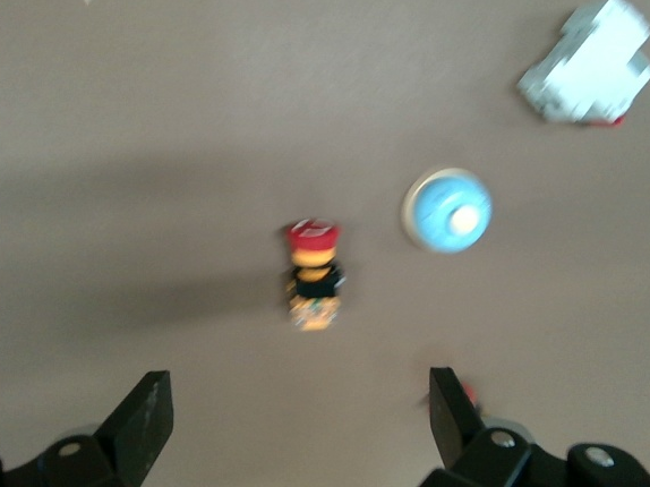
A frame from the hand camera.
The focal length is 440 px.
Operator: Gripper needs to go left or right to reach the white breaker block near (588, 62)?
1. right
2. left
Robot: 1.
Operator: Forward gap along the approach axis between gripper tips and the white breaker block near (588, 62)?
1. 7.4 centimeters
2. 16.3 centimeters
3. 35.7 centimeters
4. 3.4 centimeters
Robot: 2.
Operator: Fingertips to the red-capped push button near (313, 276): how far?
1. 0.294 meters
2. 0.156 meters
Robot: 2.
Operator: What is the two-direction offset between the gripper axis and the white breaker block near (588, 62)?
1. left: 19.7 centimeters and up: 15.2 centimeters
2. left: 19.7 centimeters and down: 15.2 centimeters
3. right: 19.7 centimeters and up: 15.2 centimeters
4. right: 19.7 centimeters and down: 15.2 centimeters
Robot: 3.
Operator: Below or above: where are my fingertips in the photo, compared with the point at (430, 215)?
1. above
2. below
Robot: 2.
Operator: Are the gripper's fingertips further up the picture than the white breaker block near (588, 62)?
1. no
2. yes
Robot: 1.
